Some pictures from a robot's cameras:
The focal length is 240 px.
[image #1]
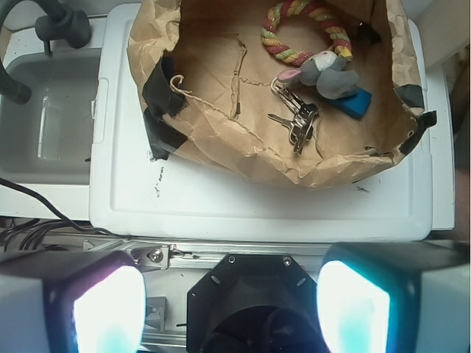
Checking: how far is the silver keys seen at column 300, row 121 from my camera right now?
Roughly 286 mm
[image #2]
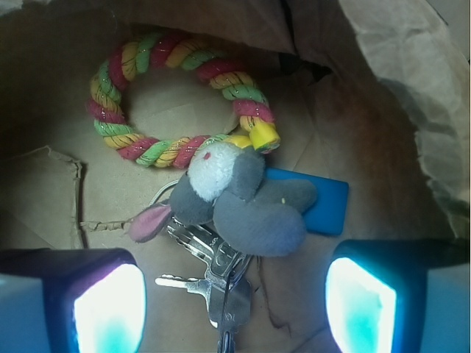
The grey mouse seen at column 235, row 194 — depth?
Roughly 96 mm
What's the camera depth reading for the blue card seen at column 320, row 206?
Roughly 130 mm
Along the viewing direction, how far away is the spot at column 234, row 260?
Roughly 140 mm
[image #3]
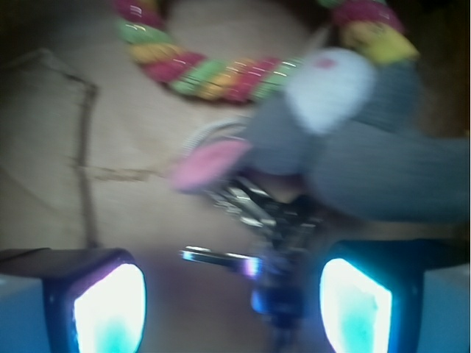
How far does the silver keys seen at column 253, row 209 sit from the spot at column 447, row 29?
Roughly 116 mm
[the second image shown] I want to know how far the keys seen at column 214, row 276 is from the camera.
Roughly 140 mm
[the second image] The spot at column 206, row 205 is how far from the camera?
Roughly 104 mm
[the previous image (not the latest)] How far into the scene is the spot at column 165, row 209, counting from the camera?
Roughly 111 mm
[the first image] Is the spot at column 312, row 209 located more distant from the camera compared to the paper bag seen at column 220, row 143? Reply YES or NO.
YES
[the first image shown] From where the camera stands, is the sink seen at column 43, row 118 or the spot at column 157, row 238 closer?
The spot at column 157, row 238
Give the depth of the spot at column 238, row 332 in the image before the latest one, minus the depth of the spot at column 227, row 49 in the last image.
28 mm
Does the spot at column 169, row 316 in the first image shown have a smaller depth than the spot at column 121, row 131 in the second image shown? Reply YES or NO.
NO
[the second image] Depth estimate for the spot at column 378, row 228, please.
Roughly 132 mm
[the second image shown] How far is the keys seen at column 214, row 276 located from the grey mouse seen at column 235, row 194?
Roughly 67 mm
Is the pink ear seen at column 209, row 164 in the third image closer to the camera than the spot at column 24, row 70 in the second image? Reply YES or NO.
YES
